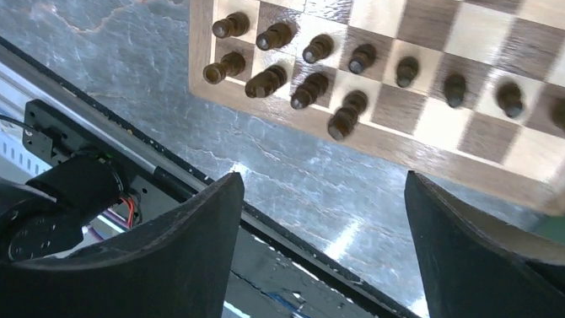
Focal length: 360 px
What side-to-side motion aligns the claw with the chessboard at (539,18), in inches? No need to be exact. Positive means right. +5
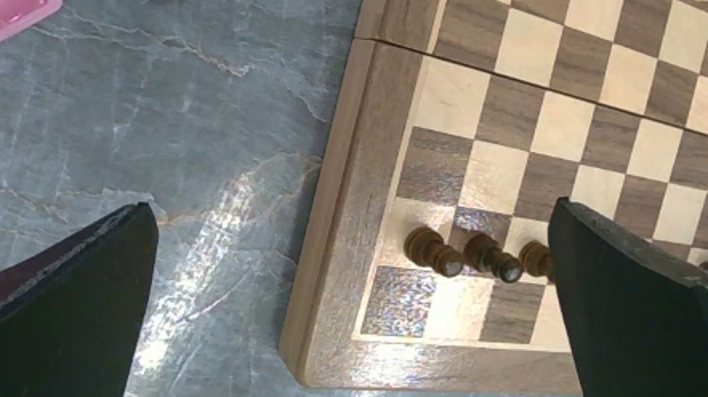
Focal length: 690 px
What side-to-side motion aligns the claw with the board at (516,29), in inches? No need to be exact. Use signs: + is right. +3
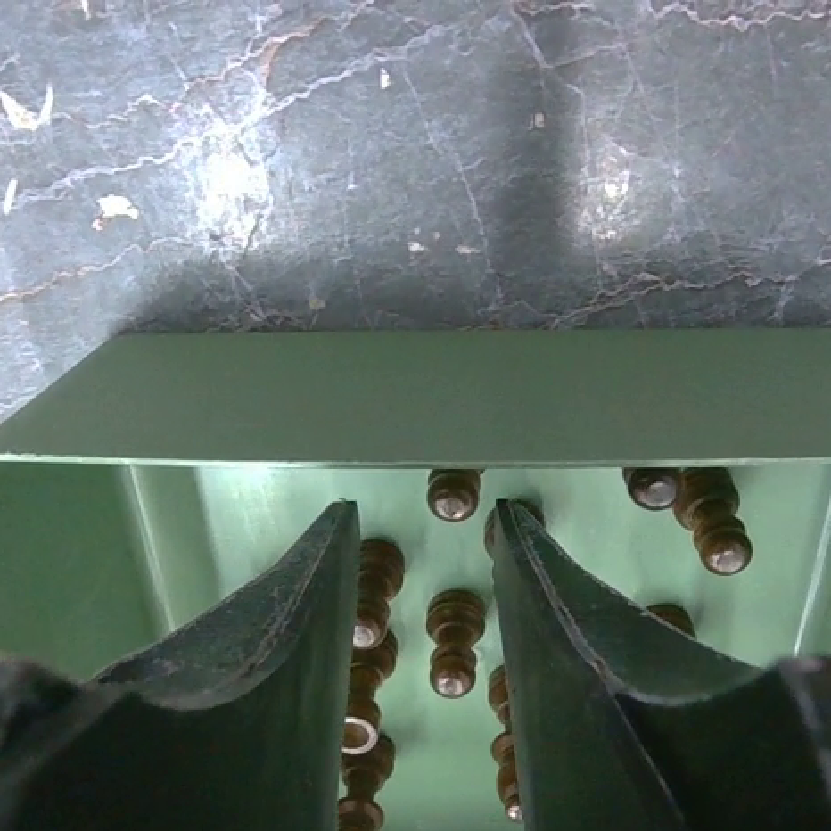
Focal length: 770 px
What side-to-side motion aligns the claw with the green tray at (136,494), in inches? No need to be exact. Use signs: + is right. -3
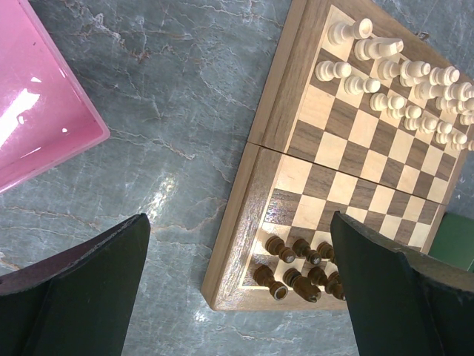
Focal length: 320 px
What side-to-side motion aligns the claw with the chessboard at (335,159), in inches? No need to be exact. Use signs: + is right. +3
